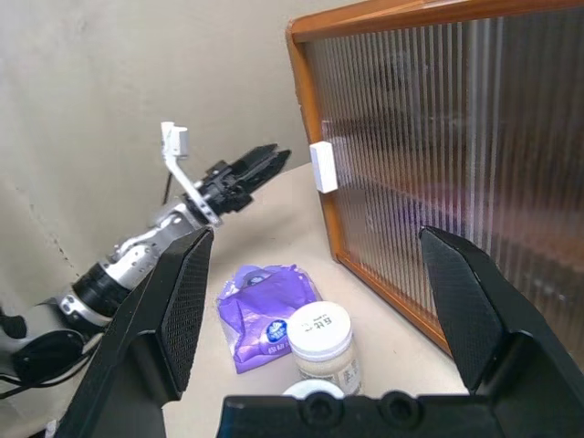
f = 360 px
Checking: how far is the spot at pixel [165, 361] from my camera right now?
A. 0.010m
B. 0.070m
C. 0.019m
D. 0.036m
B. 0.070m
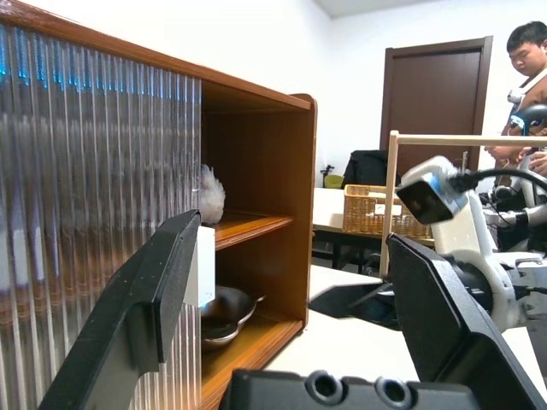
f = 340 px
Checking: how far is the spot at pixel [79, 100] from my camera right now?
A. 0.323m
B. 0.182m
B. 0.182m
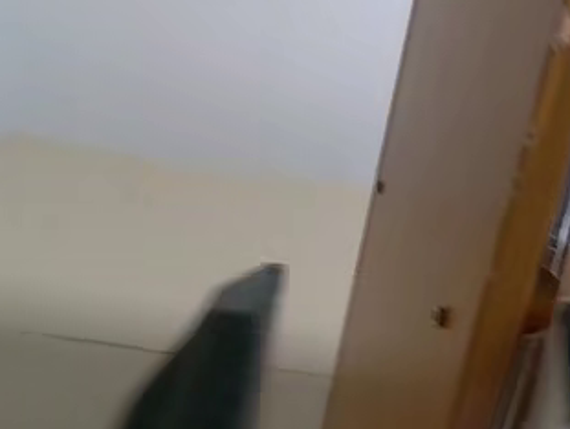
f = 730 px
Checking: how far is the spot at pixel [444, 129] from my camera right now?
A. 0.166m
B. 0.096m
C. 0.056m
A. 0.166m
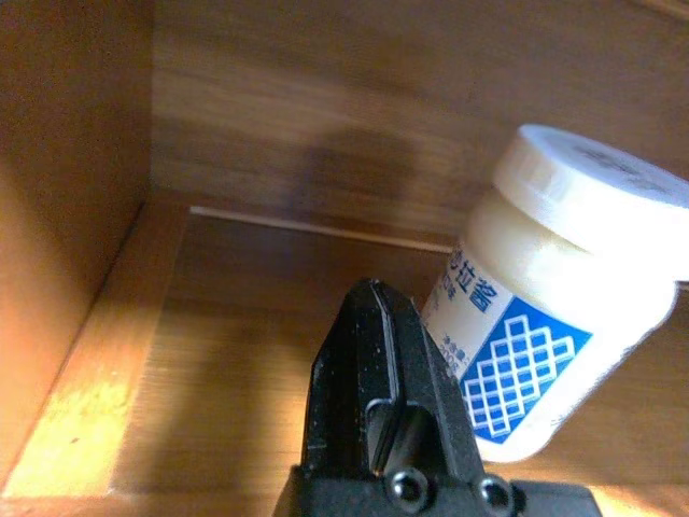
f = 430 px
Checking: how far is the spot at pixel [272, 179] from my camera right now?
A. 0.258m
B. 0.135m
A. 0.258m
